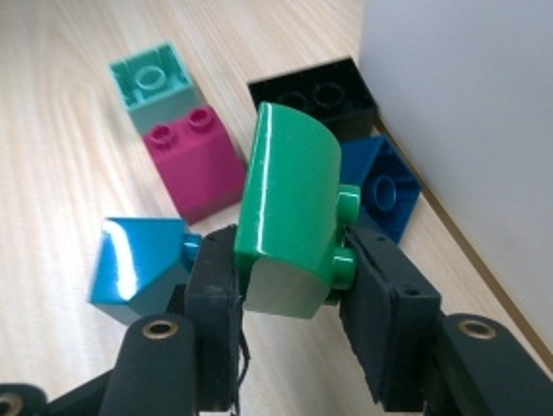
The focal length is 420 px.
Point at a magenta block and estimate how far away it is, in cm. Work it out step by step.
Location: (189, 142)
Opposite edges: (177, 122), (220, 207)
Size in pixels = √((220 − 177)² + (207 − 122)²) = 95 px
True size ≈ 3.8 cm
Depth = focal length × true size / size in pixels = 420 × 3.8 / 95 = 16.8 cm
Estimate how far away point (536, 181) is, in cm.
11.6
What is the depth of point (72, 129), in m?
0.212
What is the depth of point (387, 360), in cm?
7.5
